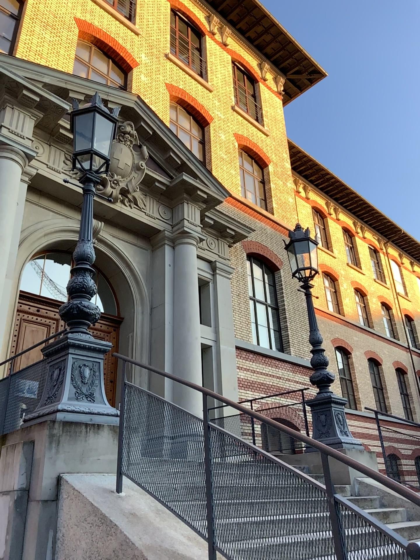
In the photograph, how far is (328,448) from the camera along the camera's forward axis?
2.01m

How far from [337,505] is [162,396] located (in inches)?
65.1

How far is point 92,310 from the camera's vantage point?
451 centimetres

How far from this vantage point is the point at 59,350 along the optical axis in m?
4.41

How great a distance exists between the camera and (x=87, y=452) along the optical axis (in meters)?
3.65

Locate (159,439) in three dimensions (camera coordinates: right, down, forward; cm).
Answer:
(-34, 115, 322)

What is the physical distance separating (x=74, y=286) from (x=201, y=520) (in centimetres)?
268

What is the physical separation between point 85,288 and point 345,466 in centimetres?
328

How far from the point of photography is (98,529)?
9.64 ft

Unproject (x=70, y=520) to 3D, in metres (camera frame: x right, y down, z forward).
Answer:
(-0.95, 1.68, 3.17)

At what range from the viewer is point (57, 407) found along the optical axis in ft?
12.5

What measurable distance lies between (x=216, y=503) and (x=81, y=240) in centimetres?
301

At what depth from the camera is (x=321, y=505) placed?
6.69 ft

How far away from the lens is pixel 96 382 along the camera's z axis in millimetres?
4133

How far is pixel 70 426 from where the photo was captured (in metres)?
3.67

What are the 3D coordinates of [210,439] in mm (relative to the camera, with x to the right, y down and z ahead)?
(6, 1002, 2816)
